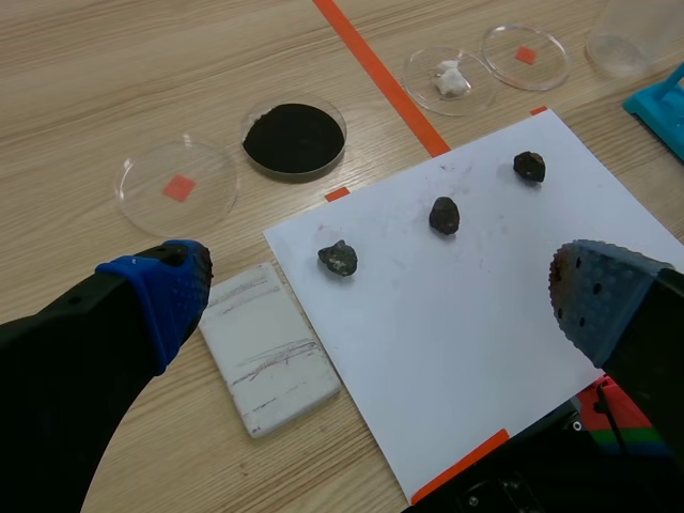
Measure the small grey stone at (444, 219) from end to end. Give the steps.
Actual size ≈ 2.8 cm
Opposite edges: (444, 197), (444, 233)
Apparent size = 233 - 197 = 36 px
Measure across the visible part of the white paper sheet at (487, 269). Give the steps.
Actual size ≈ 21.1 cm
Opposite edges: (429, 162), (561, 402)
Apparent size = sqrt((561 - 429)^2 + (402 - 162)^2) = 274 px
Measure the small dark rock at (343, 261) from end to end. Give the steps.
Actual size ≈ 2.5 cm
Opposite edges: (329, 247), (354, 272)
Apparent size = sqrt((354 - 329)^2 + (272 - 247)^2) = 35 px
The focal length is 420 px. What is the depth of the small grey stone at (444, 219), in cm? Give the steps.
Depth = focal length * actual size / apparent size = 420 * 2.8 / 36 = 32.7 cm
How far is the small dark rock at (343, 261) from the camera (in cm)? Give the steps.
Depth = focal length * actual size / apparent size = 420 * 2.5 / 35 = 30.0 cm
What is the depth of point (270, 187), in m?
0.338
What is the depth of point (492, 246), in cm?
33.0
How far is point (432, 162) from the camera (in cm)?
36.1
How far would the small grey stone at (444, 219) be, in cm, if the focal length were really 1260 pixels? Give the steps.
Depth = focal length * actual size / apparent size = 1260 * 2.8 / 36 = 98.0 cm
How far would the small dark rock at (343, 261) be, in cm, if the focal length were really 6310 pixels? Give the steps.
Depth = focal length * actual size / apparent size = 6310 * 2.5 / 35 = 450.7 cm
